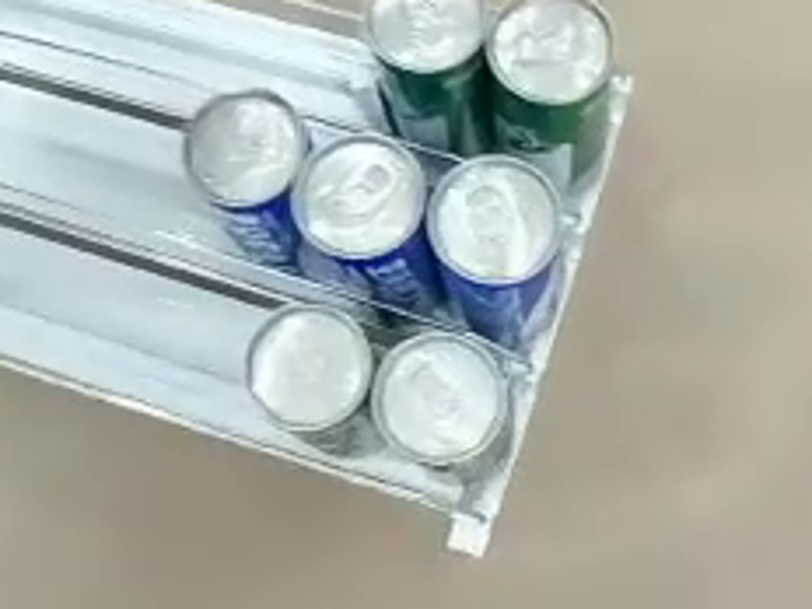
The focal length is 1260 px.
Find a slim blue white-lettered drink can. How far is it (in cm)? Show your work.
Pixel: (495, 218)
Edge pixels: (435, 253), (561, 253)
Apparent size = 561 - 435 = 126 px
Physical size ~ 4.8 cm
Distance from the camera = focal length * physical size / apparent size = 1260 * 4.8 / 126 = 48.0 cm
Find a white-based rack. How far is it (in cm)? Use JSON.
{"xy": [36, 236], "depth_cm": 64.4}
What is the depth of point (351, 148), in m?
0.494
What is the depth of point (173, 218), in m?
0.637
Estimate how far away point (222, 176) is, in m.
0.496
